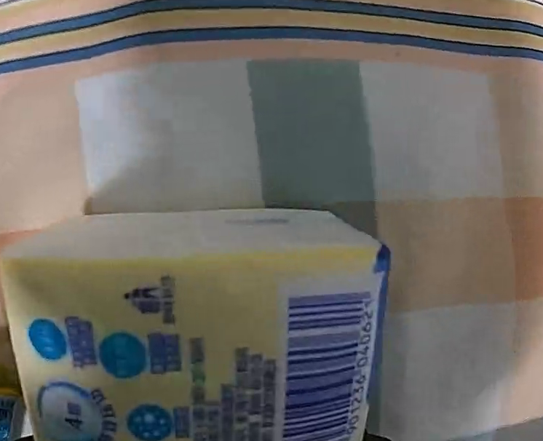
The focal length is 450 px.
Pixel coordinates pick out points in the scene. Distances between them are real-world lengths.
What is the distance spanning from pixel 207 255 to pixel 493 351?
94 mm

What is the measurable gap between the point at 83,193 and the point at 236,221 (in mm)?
36

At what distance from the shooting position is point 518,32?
0.367ft

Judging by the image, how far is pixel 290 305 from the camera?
69 mm

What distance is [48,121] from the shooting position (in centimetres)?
9.1

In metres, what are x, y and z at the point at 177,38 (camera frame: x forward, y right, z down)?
(0.096, -0.020, -0.043)

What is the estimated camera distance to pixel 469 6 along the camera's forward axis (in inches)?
4.31

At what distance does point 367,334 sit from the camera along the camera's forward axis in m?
0.073

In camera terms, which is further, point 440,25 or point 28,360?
point 440,25

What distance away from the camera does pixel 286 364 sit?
0.230ft

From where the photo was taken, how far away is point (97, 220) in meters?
0.090

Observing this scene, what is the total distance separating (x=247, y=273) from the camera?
2.61 inches

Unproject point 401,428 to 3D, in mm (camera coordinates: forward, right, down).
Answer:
(113, 39, 57)

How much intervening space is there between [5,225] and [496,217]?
125mm

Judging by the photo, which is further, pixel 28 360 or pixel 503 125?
pixel 503 125

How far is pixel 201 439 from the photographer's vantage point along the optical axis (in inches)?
2.72

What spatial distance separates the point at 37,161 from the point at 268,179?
0.175ft

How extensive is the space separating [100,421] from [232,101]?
0.073 meters

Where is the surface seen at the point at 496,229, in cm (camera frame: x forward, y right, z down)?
(11.3, 6.3, 0.1)

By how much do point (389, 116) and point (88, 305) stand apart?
8.2 centimetres

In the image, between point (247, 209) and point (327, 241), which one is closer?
point (327, 241)
